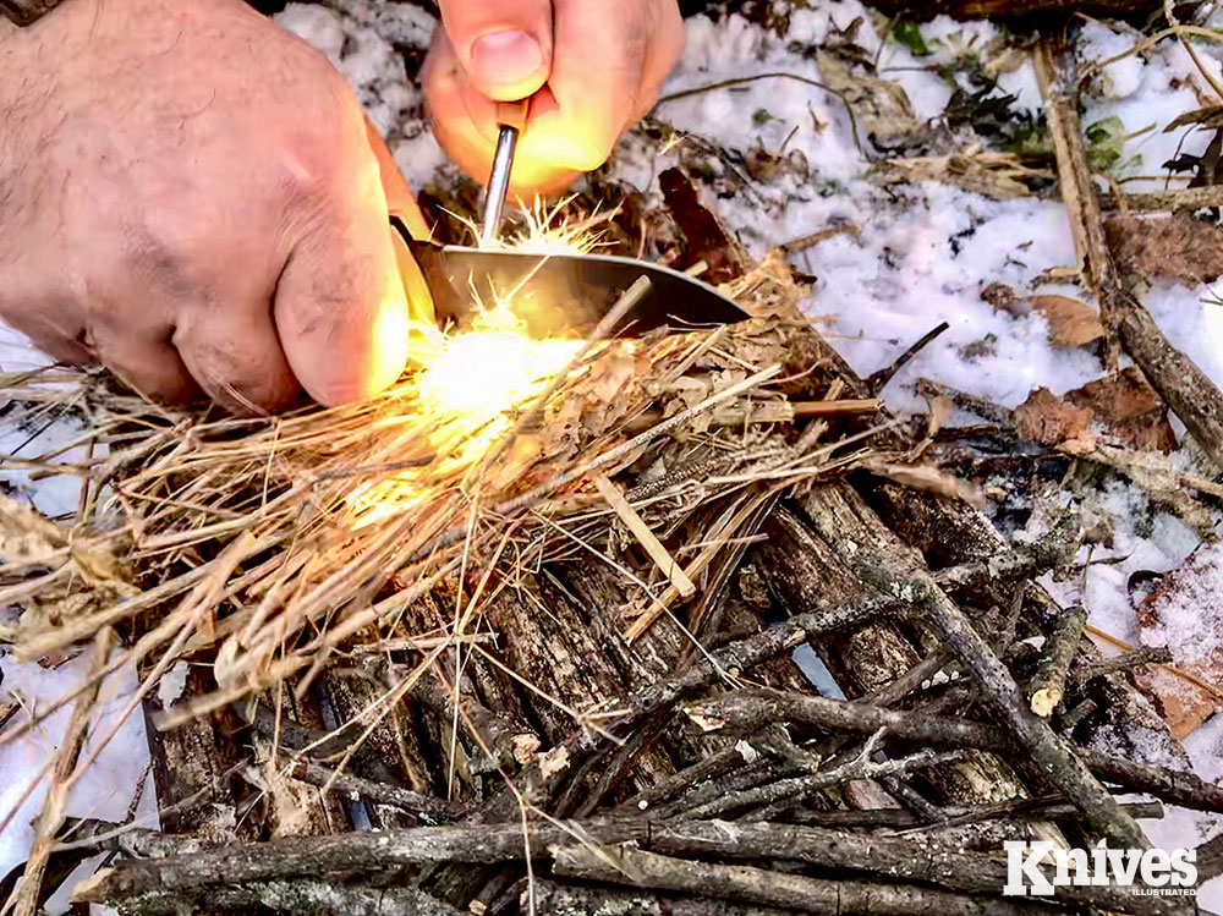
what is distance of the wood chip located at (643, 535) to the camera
40.3 centimetres

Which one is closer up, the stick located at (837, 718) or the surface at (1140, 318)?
the stick located at (837, 718)

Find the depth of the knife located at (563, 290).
41.3 centimetres

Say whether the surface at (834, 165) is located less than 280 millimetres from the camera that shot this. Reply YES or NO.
NO

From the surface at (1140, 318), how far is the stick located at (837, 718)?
24.5 centimetres

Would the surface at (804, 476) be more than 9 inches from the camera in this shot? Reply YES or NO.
YES

